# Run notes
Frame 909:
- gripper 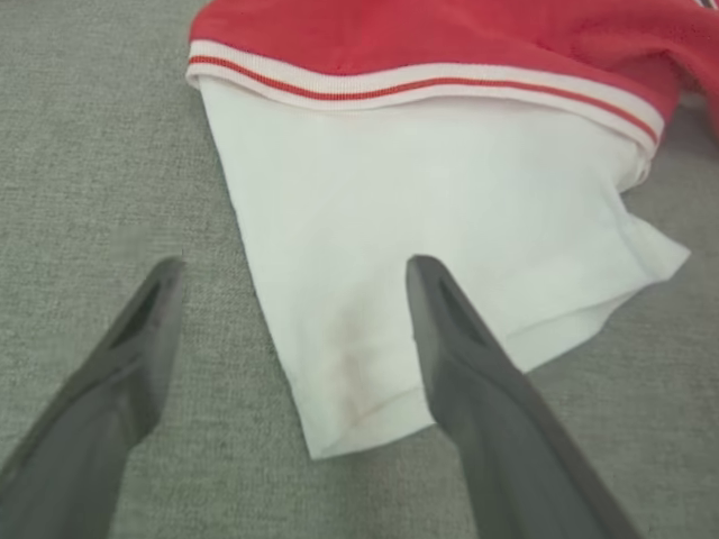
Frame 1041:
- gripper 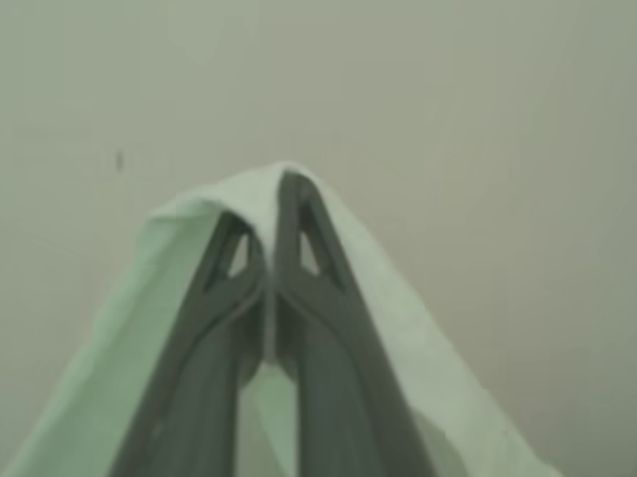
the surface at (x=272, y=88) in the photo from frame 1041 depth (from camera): 409 millimeters
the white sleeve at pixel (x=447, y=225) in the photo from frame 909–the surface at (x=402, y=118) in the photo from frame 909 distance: 45 millimeters
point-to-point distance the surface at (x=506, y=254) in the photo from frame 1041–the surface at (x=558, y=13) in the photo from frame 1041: 192 millimeters
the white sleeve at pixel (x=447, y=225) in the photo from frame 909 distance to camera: 169 millimeters
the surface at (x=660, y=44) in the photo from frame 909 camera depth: 195 millimeters
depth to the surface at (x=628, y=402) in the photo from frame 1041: 626 millimeters
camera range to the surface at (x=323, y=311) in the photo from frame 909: 155 millimeters
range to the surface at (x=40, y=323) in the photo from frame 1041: 393 millimeters
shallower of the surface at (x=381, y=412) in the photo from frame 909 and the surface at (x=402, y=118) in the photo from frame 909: the surface at (x=381, y=412) in the photo from frame 909
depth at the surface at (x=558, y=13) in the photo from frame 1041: 477 millimeters
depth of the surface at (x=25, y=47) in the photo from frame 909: 205 millimeters
